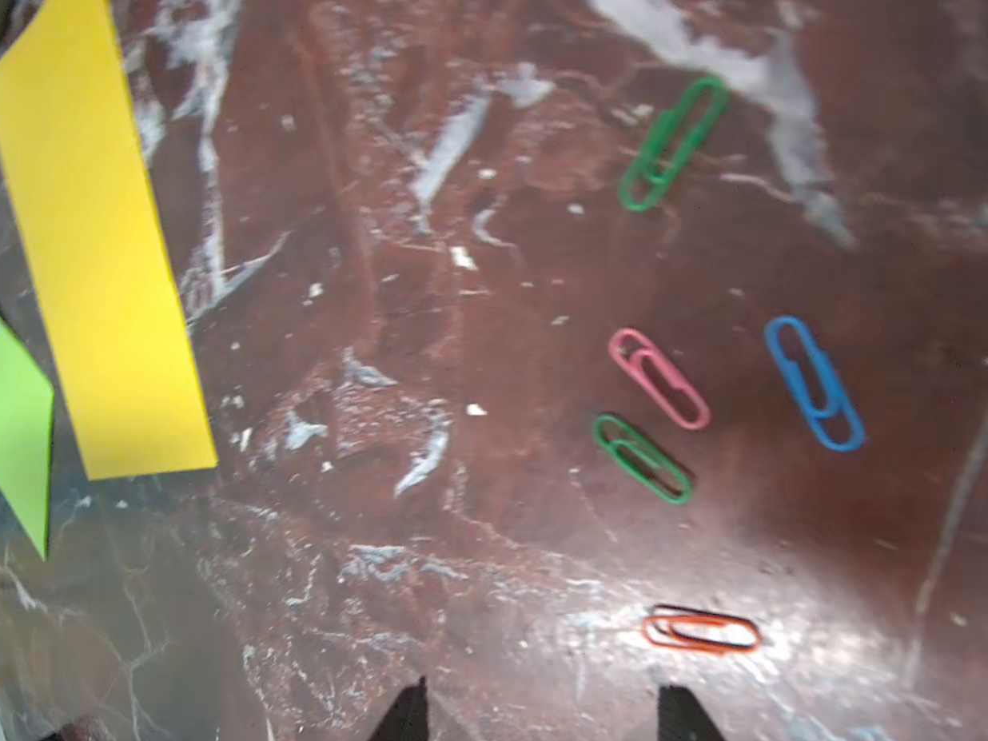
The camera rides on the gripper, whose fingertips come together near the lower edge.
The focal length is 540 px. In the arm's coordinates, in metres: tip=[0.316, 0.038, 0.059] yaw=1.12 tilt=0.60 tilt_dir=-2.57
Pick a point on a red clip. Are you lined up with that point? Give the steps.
Red clip: at (700, 628)
Where the gripper would land if lowered vertically: (644, 590)
Gap right in the picture ≈ 0.015 m
Gap up in the picture ≈ -0.005 m
Picture right, in the arm's axes = (cos(yaw), sin(yaw)) = (cos(1.12), sin(1.12)) = (0.436, 0.900)
Picture up, in the arm's axes = (-sin(yaw), cos(yaw)) = (-0.900, 0.436)
Move = gap right · picture right + gap up · picture up = 0.015 · (0.436, 0.900) + (-0.005) · (-0.900, 0.436) = (0.011, 0.011) m
New position = tip + move = (0.316, 0.038) + (0.011, 0.011) = (0.327, 0.049) m
Distance to move = √(0.011² + 0.011²) = 0.016 m
Lined up (within 0.02 m)? 0.016 < 0.02, so yes
